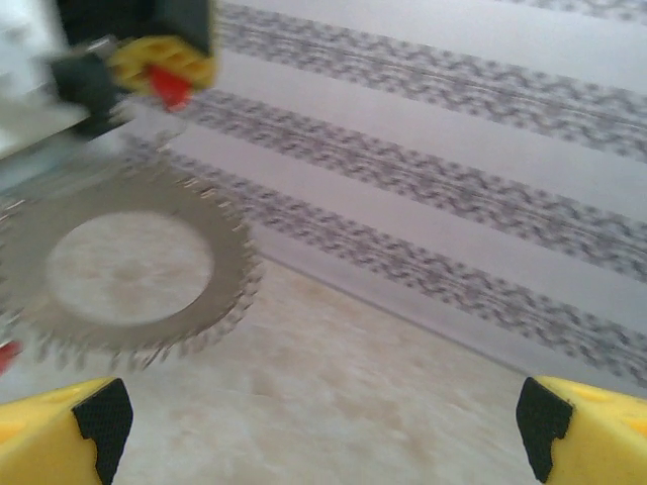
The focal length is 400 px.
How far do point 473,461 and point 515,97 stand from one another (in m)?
0.430

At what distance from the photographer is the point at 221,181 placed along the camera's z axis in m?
0.726

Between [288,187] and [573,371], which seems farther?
[288,187]

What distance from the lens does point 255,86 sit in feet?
2.145

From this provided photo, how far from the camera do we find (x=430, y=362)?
0.517 metres

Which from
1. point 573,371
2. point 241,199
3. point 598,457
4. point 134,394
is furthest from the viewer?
point 241,199

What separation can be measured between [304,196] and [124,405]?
23.00 inches

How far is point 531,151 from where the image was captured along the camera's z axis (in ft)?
1.679

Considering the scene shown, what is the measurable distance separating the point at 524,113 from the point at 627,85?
4.27 inches

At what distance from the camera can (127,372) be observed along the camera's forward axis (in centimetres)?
37.8

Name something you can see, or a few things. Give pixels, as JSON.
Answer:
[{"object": "keyring", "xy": [217, 303]}]

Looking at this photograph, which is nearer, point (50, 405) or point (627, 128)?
point (50, 405)

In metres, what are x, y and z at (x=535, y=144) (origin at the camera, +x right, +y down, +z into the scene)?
(0.273, -0.131, 0.509)

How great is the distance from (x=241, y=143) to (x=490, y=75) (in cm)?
40.5

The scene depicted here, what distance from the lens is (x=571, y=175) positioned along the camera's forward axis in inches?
19.66

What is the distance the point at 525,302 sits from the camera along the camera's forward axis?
1.829 ft

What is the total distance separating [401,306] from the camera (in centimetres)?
63.5

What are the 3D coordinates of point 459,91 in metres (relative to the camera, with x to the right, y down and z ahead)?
(0.182, -0.209, 0.531)
